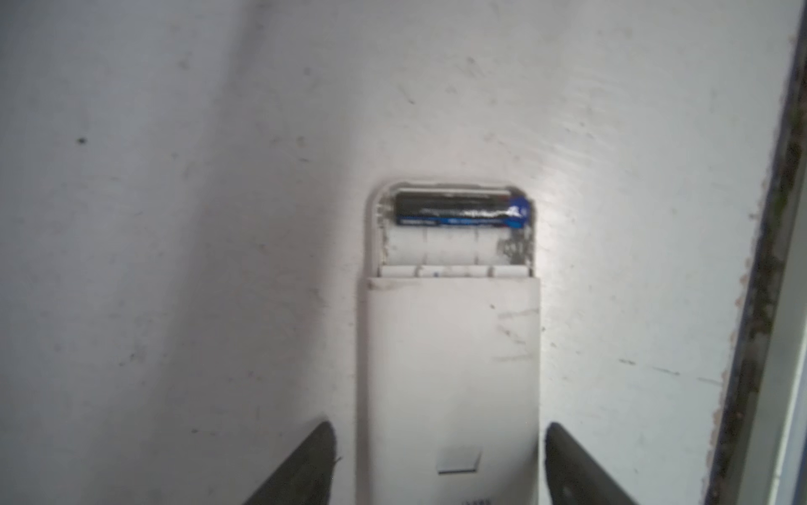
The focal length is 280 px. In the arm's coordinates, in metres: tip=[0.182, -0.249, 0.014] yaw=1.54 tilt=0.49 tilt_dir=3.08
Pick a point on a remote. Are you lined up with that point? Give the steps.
Remote: at (450, 371)
Where the gripper would land: (431, 440)
Offset right in the picture ≈ 0.006 m
Offset up in the picture ≈ 0.024 m
Picture right, in the arm's axes = (cos(yaw), sin(yaw)) = (cos(1.54), sin(1.54)) = (0.031, 1.000)
Picture up, in the arm's axes = (-sin(yaw), cos(yaw)) = (-1.000, 0.031)
Move = offset right × picture right + offset up × picture up = 0.006 × (0.031, 1.000) + 0.024 × (-1.000, 0.031) = (-0.024, 0.007) m
Target = tip + move = (0.182, -0.249) + (-0.024, 0.007) = (0.158, -0.242) m
Length of the move = √((-0.024)² + 0.007²) = 0.025 m
Lined up (within 0.02 m)? 0.025 ≥ 0.02, so no
